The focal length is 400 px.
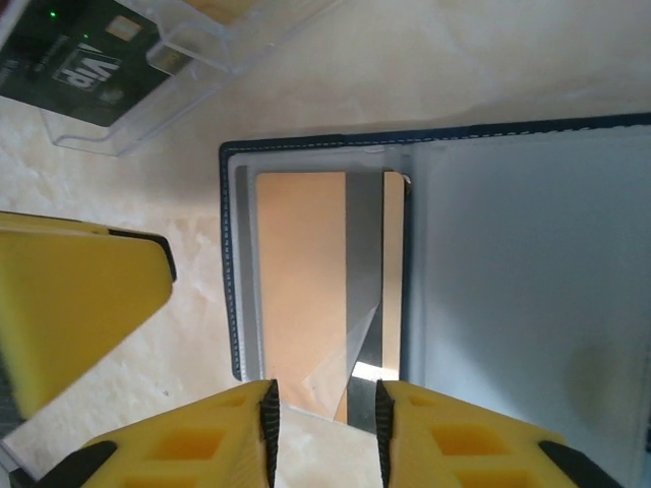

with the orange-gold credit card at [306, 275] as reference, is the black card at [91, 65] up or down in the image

up

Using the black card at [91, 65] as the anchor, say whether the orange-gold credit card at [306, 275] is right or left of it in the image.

right

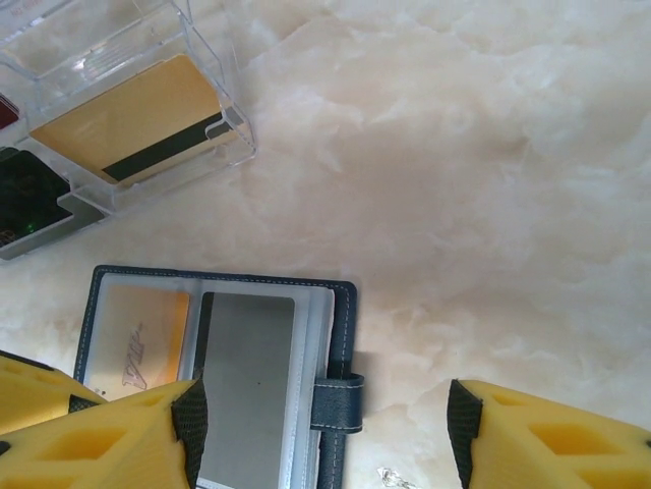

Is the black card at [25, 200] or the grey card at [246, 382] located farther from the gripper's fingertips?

black card

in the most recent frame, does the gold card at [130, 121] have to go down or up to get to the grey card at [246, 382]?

down

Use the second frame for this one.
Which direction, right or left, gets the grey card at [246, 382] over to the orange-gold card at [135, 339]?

left

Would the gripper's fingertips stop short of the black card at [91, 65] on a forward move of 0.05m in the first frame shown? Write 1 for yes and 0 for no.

1

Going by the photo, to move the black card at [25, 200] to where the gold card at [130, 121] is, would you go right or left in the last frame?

right

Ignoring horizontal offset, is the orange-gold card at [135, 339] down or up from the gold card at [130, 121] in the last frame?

down

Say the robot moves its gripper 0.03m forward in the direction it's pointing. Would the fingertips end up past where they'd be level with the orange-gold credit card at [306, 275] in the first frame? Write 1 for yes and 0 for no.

0

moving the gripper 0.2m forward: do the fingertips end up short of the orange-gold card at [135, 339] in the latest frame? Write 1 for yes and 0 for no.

0

